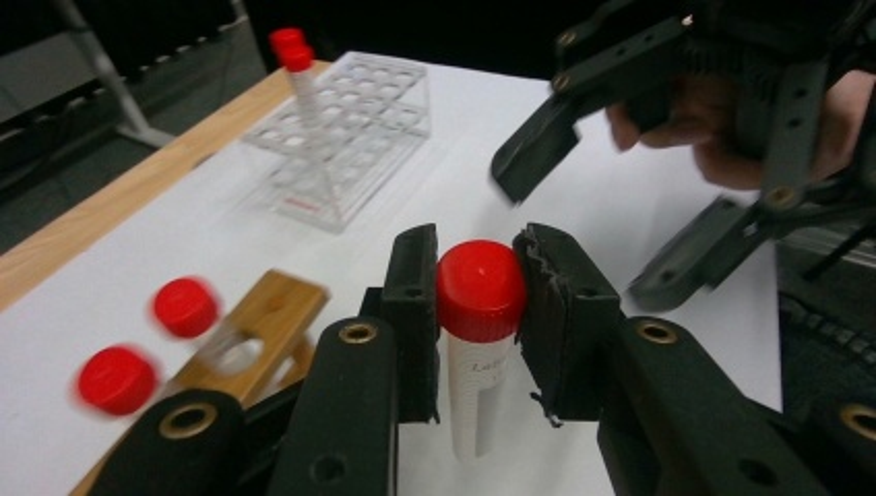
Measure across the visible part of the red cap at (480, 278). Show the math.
Actual span ≈ 2.0 cm
Opposite edges: (478, 240), (484, 341)
Apparent span = √((484 - 478)² + (341 - 240)²) = 101 px
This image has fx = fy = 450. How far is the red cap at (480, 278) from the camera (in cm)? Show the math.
Depth = focal length · actual span / apparent span = 450 · 2.0 / 101 = 8.9 cm
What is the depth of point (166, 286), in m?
0.159
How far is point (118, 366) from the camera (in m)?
0.138
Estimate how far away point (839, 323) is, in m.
0.312
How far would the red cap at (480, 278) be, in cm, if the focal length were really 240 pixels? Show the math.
Depth = focal length · actual span / apparent span = 240 · 2.0 / 101 = 4.8 cm
